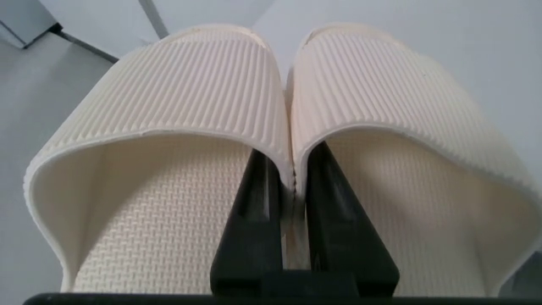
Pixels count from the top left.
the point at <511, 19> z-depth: 34 centimeters.
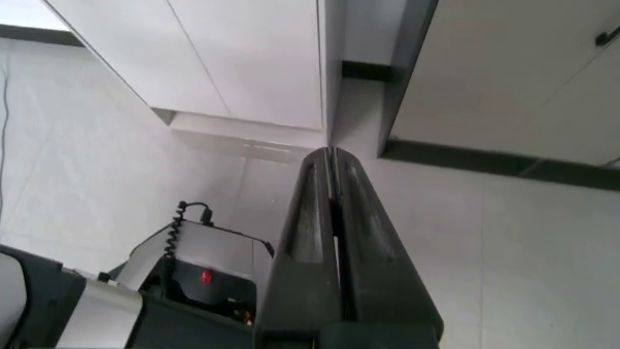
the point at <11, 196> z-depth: 108 centimeters.
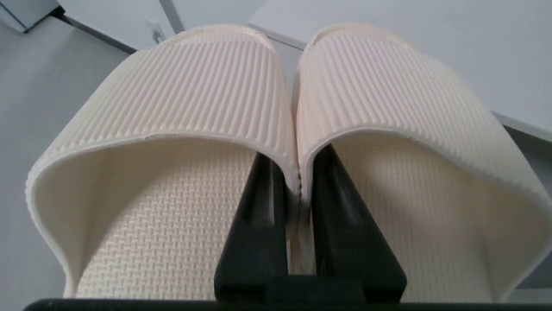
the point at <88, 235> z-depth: 17 centimeters.
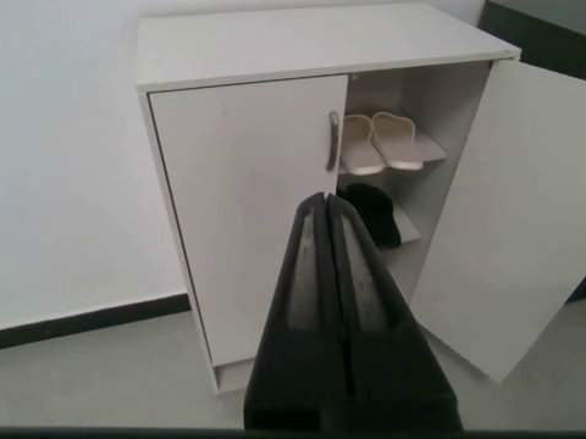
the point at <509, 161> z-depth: 67 centimeters.
